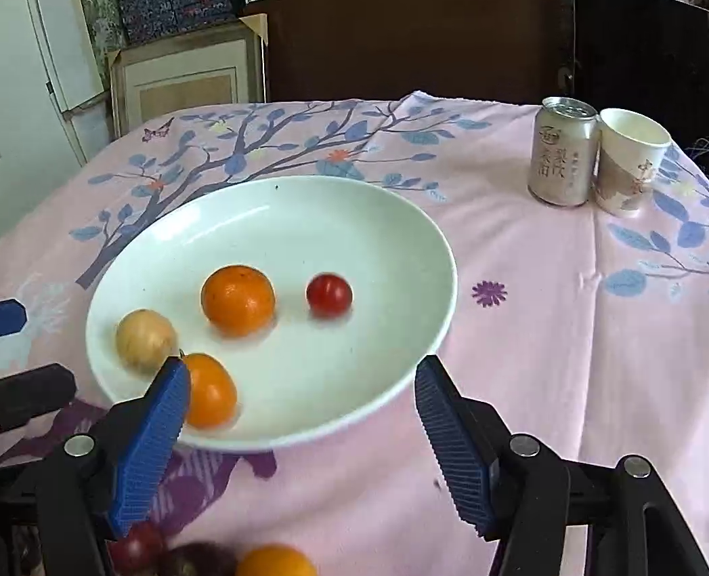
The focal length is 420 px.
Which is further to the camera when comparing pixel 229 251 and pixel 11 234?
pixel 11 234

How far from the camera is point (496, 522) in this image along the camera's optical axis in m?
0.068

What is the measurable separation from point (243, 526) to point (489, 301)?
21.3 centimetres

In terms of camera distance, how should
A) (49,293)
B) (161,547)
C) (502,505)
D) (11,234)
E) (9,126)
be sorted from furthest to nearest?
(9,126) > (11,234) > (49,293) > (161,547) > (502,505)

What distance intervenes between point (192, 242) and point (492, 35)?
974mm

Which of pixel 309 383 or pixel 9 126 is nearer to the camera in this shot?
pixel 309 383

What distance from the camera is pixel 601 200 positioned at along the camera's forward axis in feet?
1.130

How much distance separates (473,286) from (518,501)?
240mm

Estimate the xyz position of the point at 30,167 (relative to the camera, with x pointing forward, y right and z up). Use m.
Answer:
(1.052, -1.084, 0.395)

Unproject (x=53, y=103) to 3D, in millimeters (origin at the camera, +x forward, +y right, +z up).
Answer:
(1062, -1034, 632)

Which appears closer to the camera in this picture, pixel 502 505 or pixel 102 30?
pixel 502 505

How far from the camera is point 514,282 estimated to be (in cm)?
29.5

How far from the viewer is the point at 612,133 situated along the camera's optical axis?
0.956ft

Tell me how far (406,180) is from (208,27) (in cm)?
108.7

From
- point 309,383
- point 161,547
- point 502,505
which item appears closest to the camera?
point 502,505

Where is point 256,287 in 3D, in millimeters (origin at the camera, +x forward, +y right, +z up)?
(256, -61, 0)

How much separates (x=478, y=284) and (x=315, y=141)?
11.66 inches

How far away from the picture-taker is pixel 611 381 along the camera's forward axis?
8.68 inches

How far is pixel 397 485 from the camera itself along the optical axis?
199 mm

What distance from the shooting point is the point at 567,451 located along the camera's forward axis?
0.197 m

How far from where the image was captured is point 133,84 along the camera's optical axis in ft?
3.908

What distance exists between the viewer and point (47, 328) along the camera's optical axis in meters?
0.292

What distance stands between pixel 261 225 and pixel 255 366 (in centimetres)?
14.7
